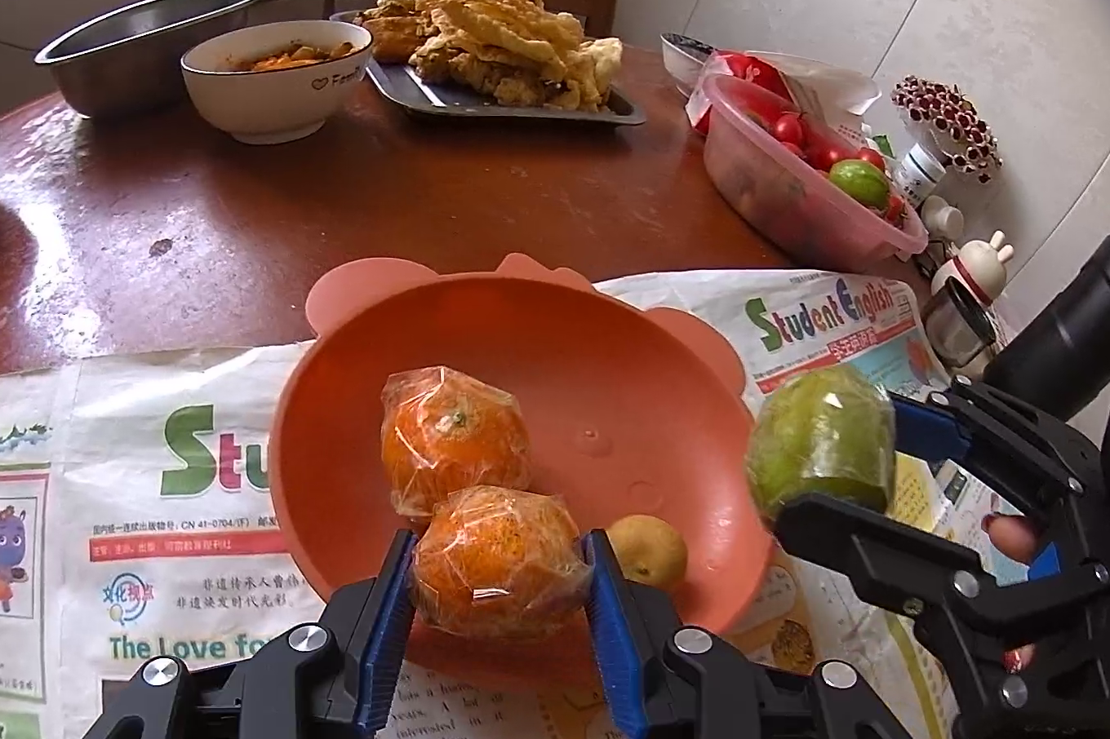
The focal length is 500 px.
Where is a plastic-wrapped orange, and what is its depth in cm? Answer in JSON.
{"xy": [499, 565], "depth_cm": 9.8}
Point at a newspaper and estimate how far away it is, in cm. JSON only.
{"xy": [105, 554], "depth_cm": 11.5}
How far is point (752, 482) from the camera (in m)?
0.11
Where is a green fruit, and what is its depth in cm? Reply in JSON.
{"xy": [858, 179], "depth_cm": 24.7}
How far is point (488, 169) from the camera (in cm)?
26.1
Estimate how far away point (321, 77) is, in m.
0.20
